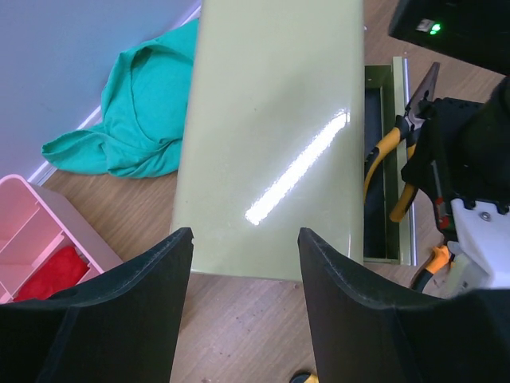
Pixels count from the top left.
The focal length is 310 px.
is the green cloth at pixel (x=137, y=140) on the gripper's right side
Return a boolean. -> false
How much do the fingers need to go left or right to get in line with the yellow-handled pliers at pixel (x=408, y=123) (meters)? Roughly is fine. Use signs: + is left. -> -0.14
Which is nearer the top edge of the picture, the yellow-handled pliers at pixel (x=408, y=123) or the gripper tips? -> the yellow-handled pliers at pixel (x=408, y=123)
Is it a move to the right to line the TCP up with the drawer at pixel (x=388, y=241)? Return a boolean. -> true
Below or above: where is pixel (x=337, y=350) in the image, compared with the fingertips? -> below
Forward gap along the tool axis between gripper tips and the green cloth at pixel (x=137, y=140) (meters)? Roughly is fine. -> 0.26
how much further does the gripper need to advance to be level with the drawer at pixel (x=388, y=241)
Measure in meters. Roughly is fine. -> 0.11
